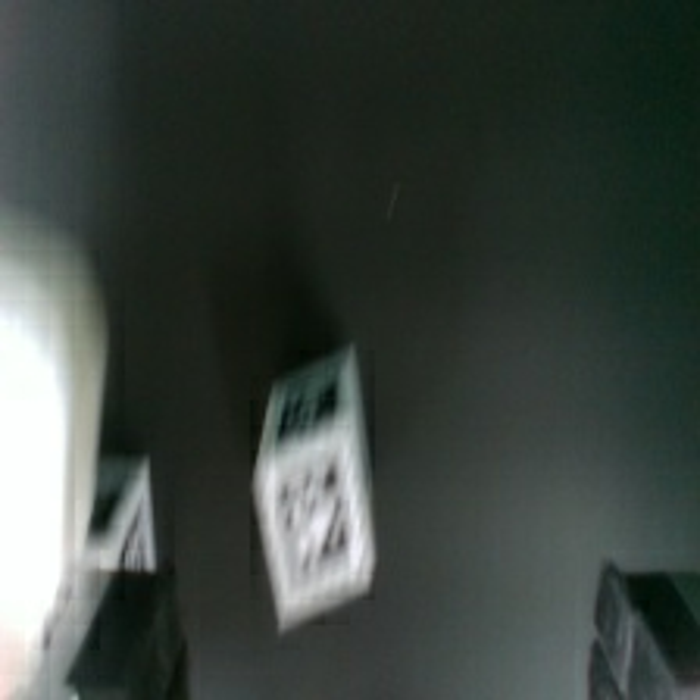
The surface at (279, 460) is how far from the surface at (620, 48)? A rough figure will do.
~13 cm
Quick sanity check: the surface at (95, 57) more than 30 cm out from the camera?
no
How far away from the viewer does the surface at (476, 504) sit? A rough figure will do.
~19 cm
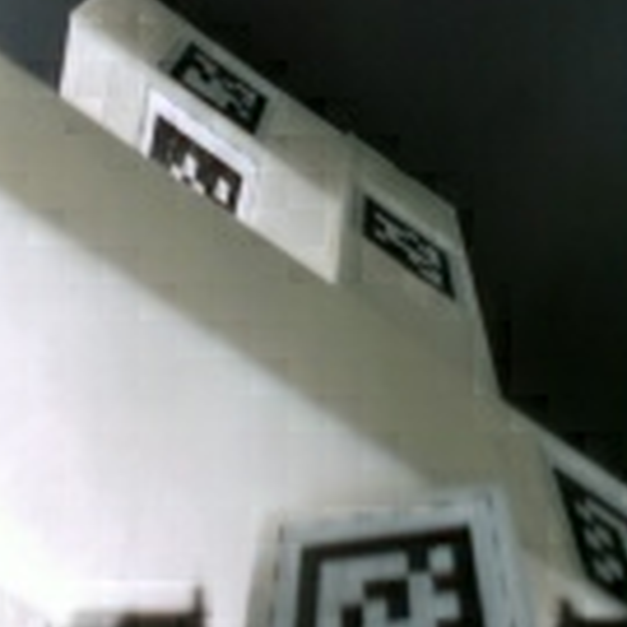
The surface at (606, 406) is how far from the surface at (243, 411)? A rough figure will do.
~13 cm
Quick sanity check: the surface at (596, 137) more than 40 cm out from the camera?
no
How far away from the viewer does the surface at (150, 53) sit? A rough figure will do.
~16 cm
